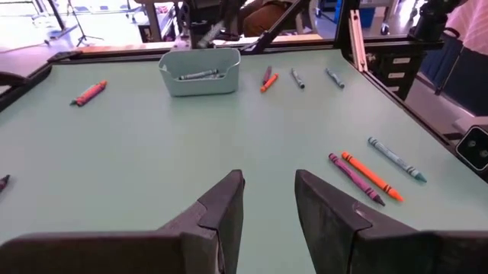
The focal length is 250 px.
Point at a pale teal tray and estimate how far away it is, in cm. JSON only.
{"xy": [199, 72], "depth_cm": 52.8}
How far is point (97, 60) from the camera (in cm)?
61.8
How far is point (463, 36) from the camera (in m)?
1.678
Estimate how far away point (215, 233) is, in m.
0.058
